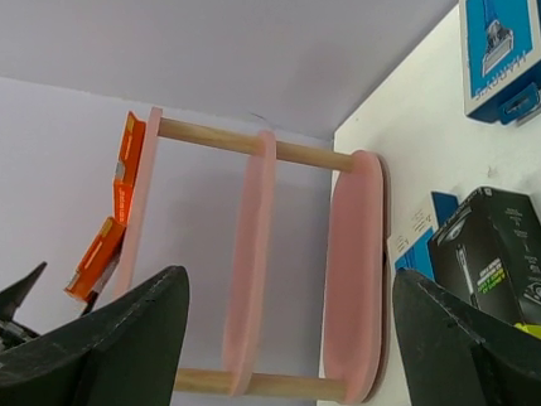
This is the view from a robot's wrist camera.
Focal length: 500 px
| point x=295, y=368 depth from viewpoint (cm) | 91.7 |
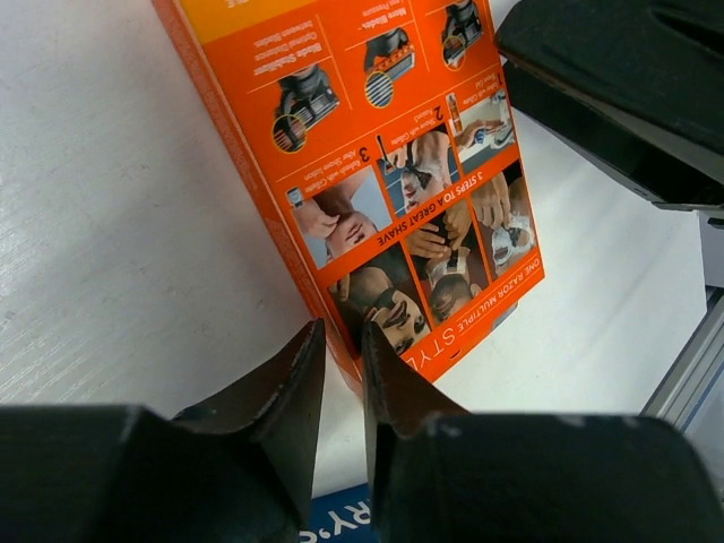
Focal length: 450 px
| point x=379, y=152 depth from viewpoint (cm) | 13.6 |
